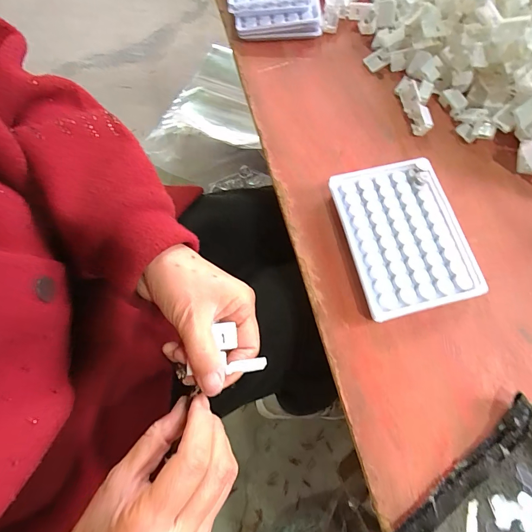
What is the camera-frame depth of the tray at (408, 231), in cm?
29.1
